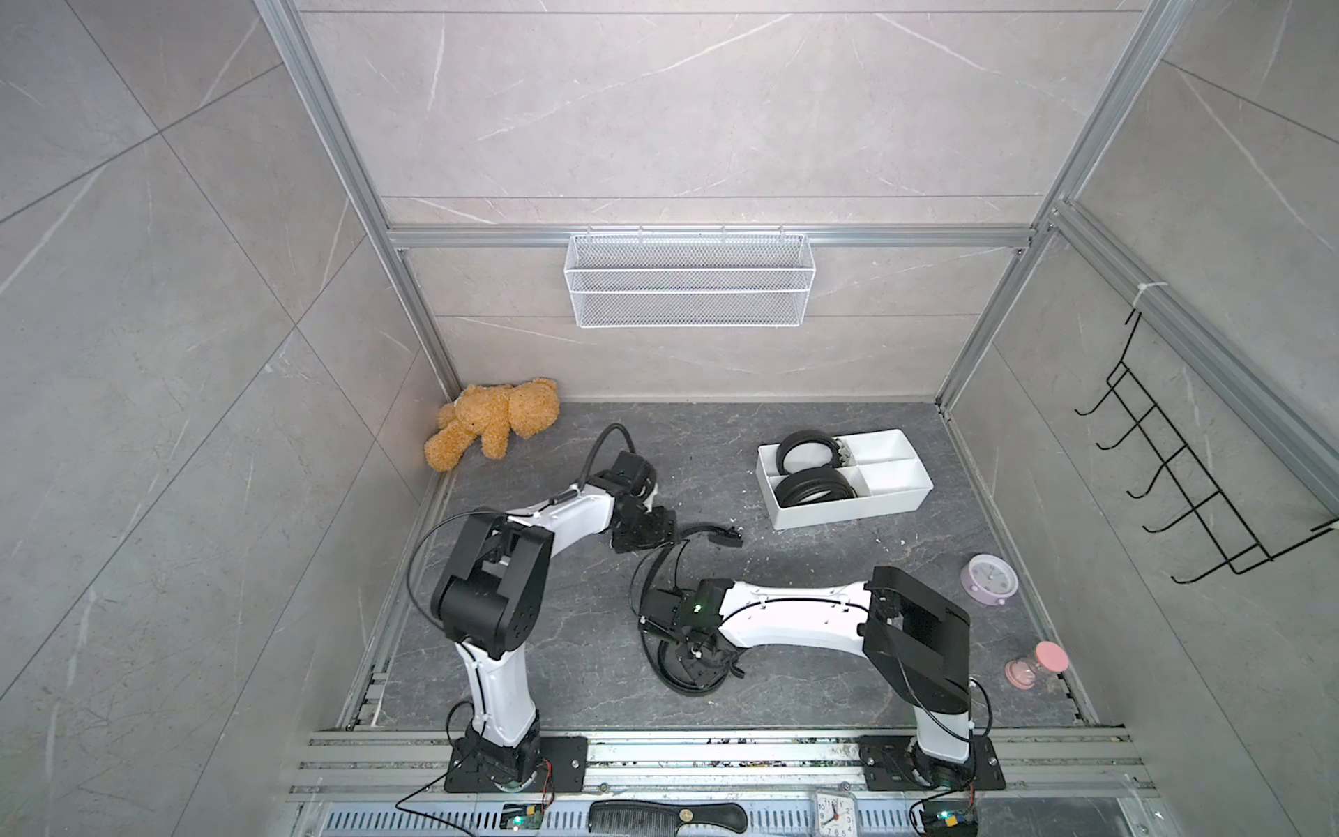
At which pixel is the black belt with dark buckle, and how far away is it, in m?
(803, 485), 0.939 m
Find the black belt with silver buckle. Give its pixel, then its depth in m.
(800, 437), 1.030 m
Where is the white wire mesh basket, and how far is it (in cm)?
(607, 288), 95.6 cm
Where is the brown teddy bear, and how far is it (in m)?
(489, 412), 1.078 m
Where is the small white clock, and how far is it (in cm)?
(835, 814), 69.6 cm
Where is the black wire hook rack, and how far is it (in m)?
(1153, 442), 0.728 m
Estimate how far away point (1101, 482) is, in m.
0.842
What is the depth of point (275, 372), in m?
0.705
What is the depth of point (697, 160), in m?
0.843
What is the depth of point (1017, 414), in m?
1.031
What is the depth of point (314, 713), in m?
0.783
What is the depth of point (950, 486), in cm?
108.4
